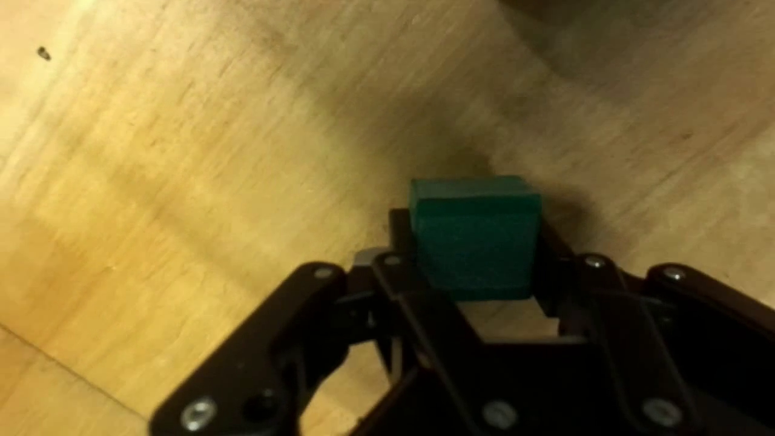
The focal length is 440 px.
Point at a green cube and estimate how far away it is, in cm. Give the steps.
Location: (474, 214)
Edges: (416, 239), (537, 237)
Apparent span = √((537 − 416)² + (239 − 237)²) = 121 px
Physical span ≈ 4.0 cm
Distance from the camera = focal length × physical span ÷ apparent span = 440 × 4.0 ÷ 121 = 14.5 cm
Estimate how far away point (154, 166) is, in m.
0.214
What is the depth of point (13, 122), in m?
0.211
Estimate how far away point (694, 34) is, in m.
0.177
